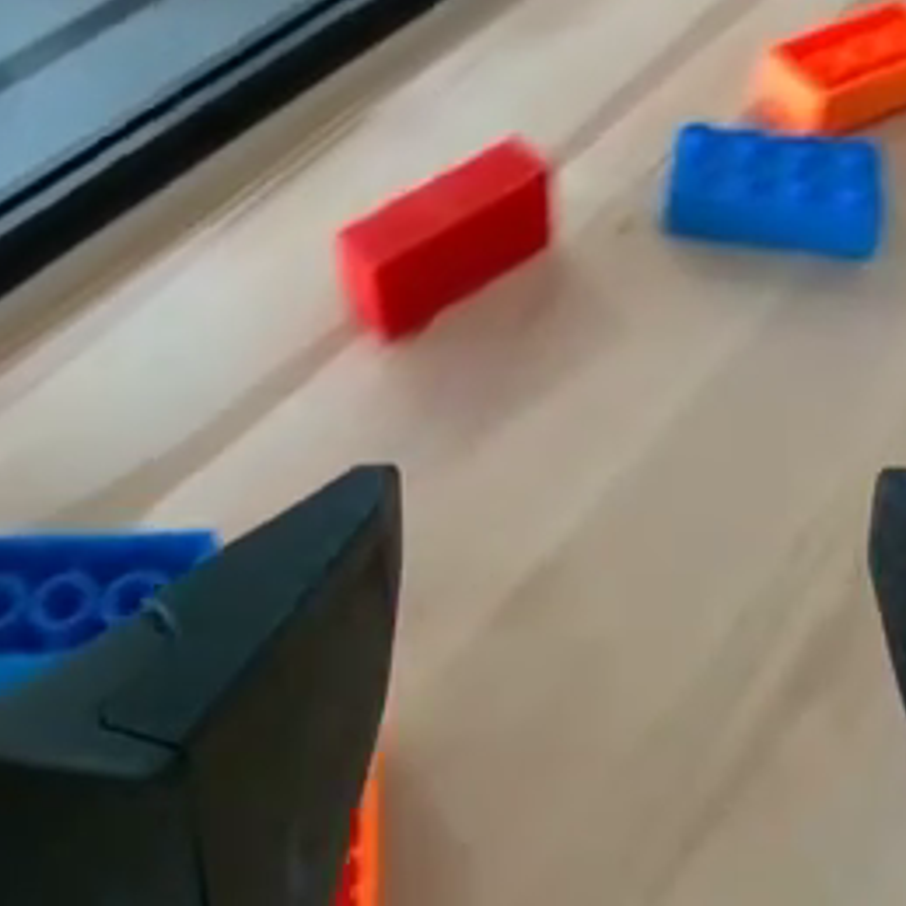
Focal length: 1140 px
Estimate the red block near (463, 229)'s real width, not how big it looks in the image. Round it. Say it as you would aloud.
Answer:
Three centimetres.
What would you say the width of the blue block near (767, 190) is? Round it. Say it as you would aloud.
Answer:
Three centimetres.
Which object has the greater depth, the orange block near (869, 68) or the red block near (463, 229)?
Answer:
The orange block.
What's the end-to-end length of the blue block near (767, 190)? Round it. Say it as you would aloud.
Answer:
Six centimetres.
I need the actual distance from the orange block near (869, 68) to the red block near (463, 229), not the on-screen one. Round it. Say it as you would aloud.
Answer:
Fifteen centimetres.
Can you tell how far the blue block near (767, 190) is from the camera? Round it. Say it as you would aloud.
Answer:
Thirty-four centimetres.
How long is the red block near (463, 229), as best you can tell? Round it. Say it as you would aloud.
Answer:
Seven centimetres.
